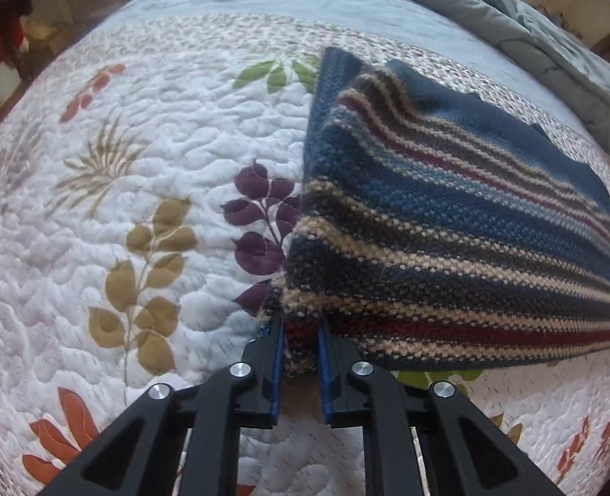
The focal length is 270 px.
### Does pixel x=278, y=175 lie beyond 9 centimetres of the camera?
Yes.

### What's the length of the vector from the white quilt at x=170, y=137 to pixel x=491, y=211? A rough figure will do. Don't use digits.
Twenty-two centimetres.

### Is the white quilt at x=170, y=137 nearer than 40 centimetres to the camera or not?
Yes.

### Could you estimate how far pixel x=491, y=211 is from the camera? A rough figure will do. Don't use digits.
Fourteen centimetres.

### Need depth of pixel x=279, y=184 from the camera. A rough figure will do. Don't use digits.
Sixteen centimetres.

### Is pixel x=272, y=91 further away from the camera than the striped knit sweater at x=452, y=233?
Yes.

